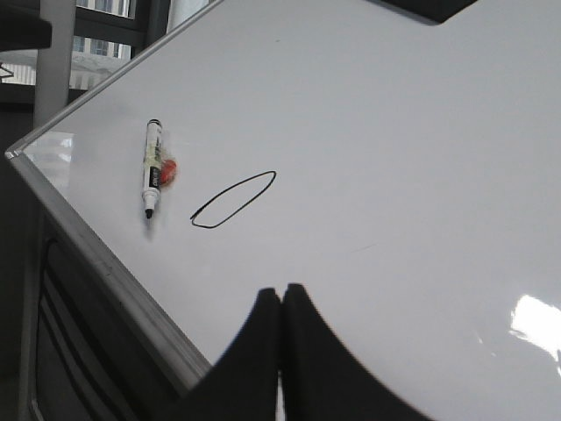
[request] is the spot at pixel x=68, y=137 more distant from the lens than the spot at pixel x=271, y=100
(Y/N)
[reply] Y
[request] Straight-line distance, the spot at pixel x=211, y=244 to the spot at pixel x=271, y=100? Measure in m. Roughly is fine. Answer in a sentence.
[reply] The distance separating the spot at pixel x=211, y=244 and the spot at pixel x=271, y=100 is roughly 0.18 m.
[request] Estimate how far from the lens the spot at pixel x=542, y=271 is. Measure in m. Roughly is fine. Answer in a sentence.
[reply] The depth of the spot at pixel x=542, y=271 is 0.26 m.
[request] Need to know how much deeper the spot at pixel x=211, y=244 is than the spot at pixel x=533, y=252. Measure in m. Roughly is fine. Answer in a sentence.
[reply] Subtracting the depth of the spot at pixel x=533, y=252 from that of the spot at pixel x=211, y=244 gives 0.08 m.
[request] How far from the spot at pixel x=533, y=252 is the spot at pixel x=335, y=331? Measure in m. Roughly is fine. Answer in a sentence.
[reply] distance from the spot at pixel x=335, y=331 to the spot at pixel x=533, y=252 is roughly 0.13 m
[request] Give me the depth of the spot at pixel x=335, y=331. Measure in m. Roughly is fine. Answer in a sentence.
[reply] The spot at pixel x=335, y=331 is at a depth of 0.28 m.
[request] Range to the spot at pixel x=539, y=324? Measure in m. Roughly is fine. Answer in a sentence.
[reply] From the viewpoint of this photo, the spot at pixel x=539, y=324 is 0.24 m away.
